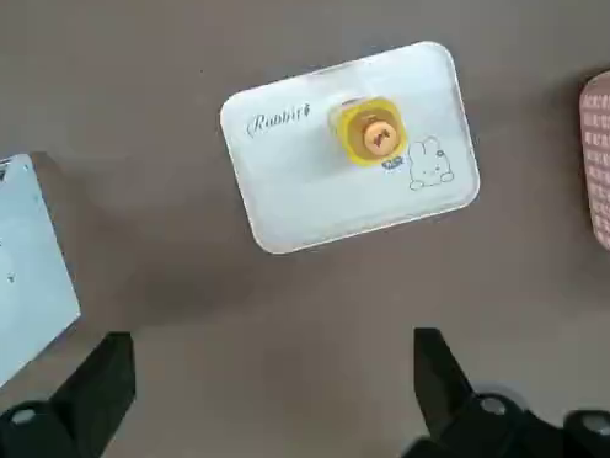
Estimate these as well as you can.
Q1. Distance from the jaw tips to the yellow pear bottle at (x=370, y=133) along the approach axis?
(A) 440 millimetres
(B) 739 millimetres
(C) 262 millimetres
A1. (C) 262 millimetres

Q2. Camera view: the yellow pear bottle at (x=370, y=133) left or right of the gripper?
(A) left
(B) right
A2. (B) right

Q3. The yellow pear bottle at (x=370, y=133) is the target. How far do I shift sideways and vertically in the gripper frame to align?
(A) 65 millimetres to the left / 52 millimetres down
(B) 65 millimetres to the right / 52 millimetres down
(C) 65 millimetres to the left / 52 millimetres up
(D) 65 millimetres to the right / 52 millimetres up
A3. (D) 65 millimetres to the right / 52 millimetres up

